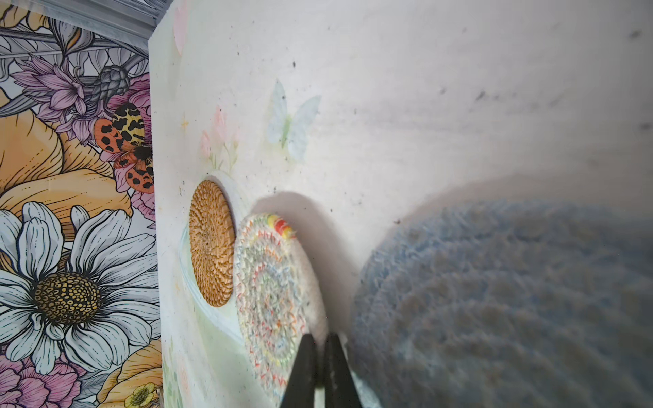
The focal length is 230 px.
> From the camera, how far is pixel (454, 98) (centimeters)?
about 6.5 centimeters
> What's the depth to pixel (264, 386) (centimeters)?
about 13.9 centimeters
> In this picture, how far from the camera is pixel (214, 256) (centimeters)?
about 19.9 centimeters
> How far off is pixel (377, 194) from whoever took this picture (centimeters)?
about 8.6 centimeters
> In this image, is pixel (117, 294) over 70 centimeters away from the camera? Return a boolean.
false
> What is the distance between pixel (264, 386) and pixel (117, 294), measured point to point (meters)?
about 0.500 meters
